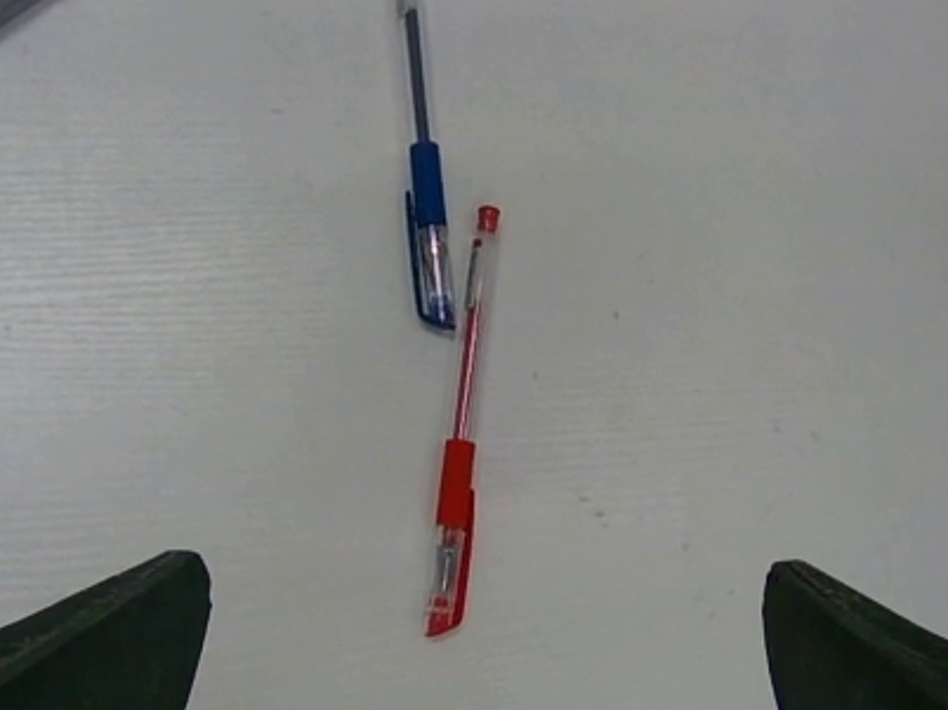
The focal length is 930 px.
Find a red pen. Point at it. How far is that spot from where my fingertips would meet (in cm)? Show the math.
Where the fingertips would meet: at (479, 574), depth ~ 14.9 cm
Red pen: at (458, 472), depth ~ 30.9 cm
Ahead = object depth - fingertip depth = 30.9 - 14.9 = 16.0 cm
Right of the fingertips ~ -1.3 cm
Down from the fingertips ~ -1.6 cm
Total distance = sqrt(ahead**2 + right**2 + down**2) = sqrt(16.0**2 + (-1.3)**2 + (-1.6)**2) = 16.1 cm
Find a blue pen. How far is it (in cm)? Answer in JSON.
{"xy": [425, 185], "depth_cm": 31.3}
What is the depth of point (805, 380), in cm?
35.7
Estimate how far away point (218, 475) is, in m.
0.29
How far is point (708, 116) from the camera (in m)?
0.35
